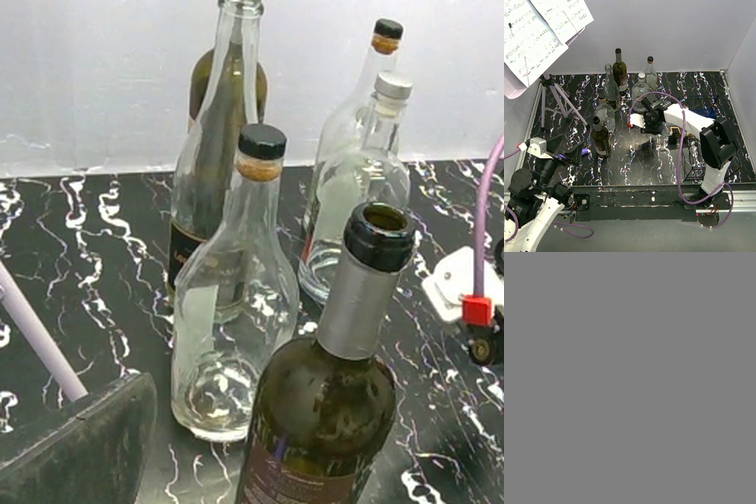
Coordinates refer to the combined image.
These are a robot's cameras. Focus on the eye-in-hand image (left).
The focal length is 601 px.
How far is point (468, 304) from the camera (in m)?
0.39
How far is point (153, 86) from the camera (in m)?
0.71
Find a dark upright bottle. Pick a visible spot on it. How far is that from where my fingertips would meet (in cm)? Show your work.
Where the fingertips would meet: pixel (329, 391), depth ≈ 14.9 cm
Dark upright bottle: pixel (315, 452), depth ≈ 29.5 cm
Forward = object depth − fingertip depth = 29.5 − 14.9 = 14.6 cm
Right of the fingertips ≈ -0.9 cm
Down from the fingertips ≈ 4.8 cm
Distance = √(forward² + right² + down²) = √(14.6² + (-0.9)² + 4.8²) = 15.4 cm
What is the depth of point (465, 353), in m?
0.64
